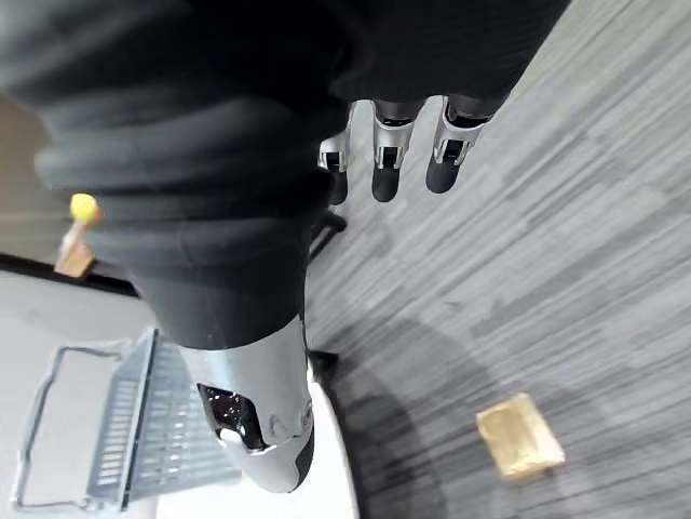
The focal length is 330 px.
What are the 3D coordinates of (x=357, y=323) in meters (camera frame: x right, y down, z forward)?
(0.073, 0.174, 1.080)

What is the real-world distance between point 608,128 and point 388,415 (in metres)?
0.825

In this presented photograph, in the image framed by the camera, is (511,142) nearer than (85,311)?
Yes

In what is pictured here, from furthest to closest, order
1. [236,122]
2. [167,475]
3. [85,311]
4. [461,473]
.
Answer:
1. [85,311]
2. [461,473]
3. [167,475]
4. [236,122]

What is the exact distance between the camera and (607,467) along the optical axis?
20.64 inches

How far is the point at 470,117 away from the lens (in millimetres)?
93

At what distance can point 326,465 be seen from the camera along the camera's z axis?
473 mm

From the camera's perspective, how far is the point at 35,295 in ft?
3.433

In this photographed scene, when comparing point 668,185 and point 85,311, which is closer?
point 668,185

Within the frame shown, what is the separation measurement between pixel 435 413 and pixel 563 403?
0.275 metres

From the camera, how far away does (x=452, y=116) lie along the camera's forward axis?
10.8cm

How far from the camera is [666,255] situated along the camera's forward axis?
53.7 cm

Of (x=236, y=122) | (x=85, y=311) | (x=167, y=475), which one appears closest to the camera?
(x=236, y=122)

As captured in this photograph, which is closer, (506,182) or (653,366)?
(653,366)

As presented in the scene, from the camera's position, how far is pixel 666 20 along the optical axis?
2.026ft

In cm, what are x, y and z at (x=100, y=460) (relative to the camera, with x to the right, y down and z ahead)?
(-51.1, 41.2, 70.9)

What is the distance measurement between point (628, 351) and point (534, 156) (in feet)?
1.502

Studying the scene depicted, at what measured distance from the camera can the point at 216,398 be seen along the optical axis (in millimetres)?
68

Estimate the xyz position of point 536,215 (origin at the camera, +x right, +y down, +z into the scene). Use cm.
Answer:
(44.1, -12.2, 72.2)

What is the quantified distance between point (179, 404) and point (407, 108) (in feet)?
1.958

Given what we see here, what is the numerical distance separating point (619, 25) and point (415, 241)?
0.648 meters

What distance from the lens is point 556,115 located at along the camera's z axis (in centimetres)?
74.8

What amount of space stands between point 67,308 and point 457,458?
4.079 ft
